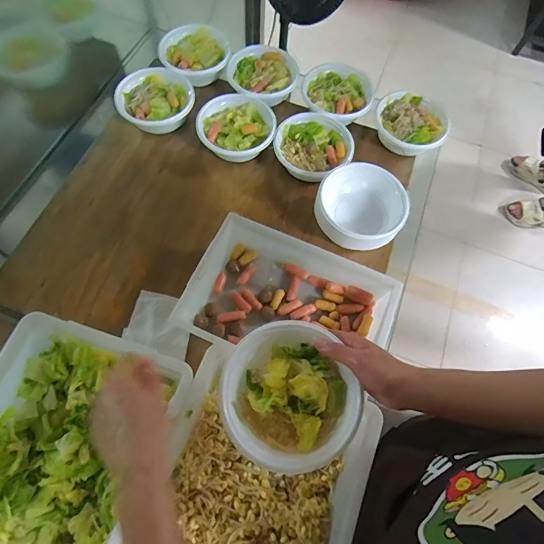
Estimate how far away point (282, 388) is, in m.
0.44
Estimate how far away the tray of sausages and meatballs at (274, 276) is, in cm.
66.6
